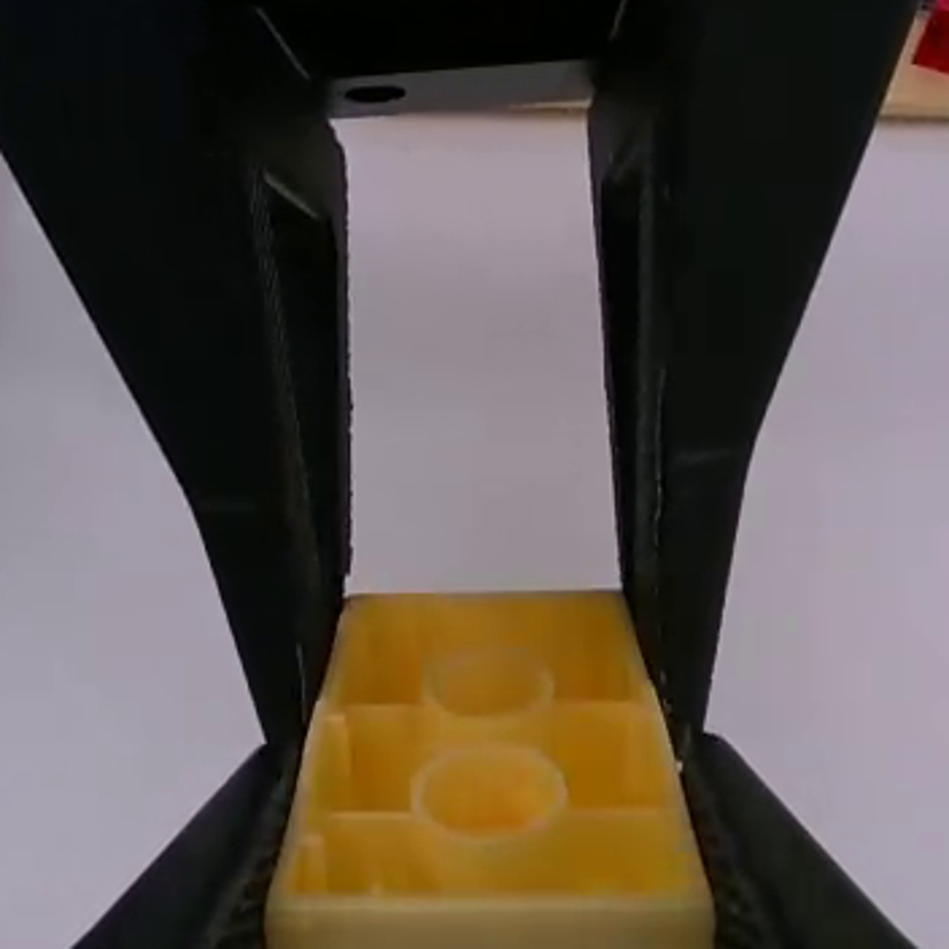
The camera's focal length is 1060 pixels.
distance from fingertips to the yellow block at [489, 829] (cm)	0.7
